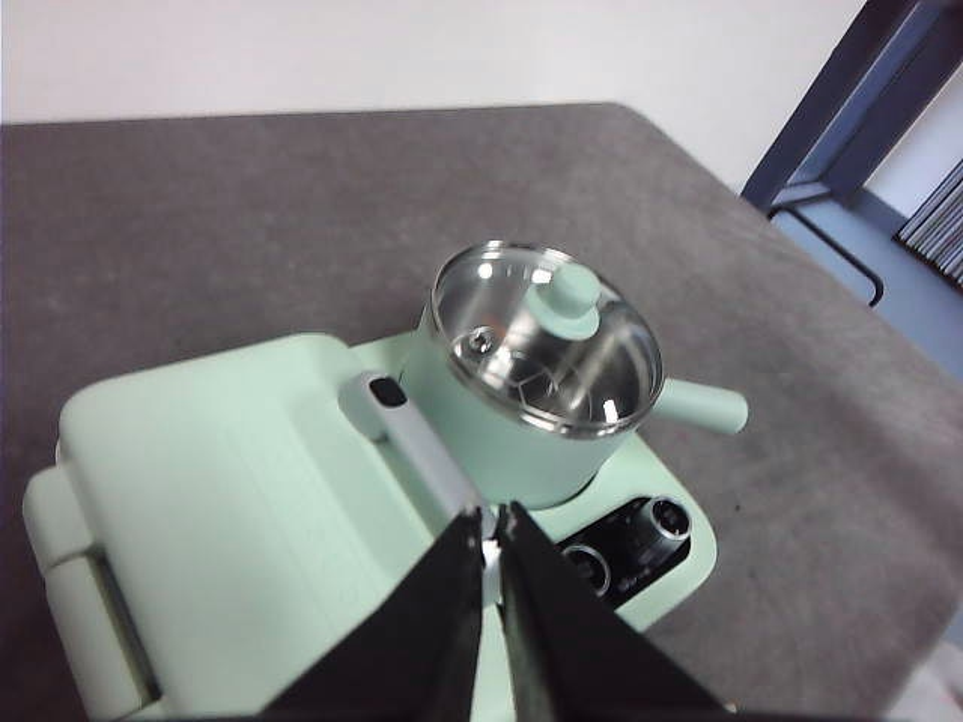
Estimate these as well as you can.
the lid knob near (563, 301) L/R of the jaws - right
remaining TCP advance to the lid knob near (563, 301) - 28.1 cm
